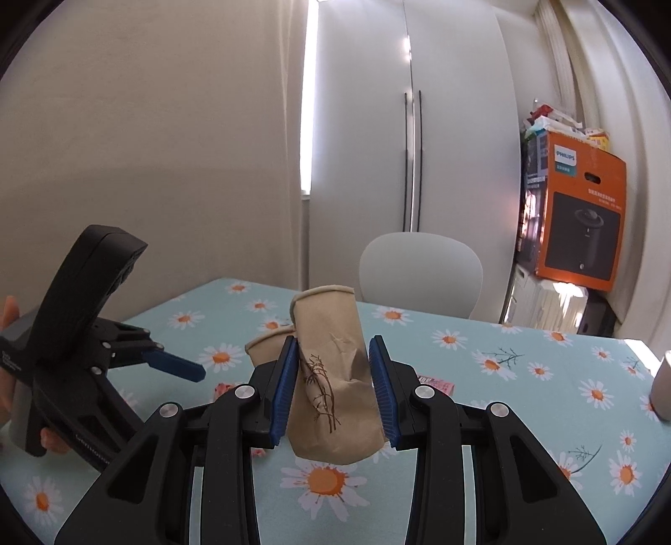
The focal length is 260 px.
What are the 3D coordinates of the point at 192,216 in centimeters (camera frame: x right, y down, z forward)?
(-28.2, -13.1, 46.8)

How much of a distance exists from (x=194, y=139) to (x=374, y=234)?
2.923 feet

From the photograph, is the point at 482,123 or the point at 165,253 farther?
the point at 482,123

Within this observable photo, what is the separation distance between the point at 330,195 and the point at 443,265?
67.5cm

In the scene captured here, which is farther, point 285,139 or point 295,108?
point 295,108

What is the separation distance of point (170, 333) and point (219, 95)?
53.7cm

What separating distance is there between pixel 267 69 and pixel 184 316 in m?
0.754

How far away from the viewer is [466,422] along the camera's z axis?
6.6cm

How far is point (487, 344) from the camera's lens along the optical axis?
0.313 meters

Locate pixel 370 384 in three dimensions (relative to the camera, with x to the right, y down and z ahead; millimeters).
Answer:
(19, 48, 112)

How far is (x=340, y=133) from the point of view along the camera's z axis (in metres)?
1.078

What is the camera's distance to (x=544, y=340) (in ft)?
0.988

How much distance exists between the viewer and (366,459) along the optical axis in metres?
0.165

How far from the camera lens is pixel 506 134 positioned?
31.14 inches

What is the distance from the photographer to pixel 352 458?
99 millimetres

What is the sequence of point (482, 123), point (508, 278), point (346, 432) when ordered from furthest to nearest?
point (508, 278)
point (482, 123)
point (346, 432)

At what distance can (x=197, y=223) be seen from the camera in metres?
0.484
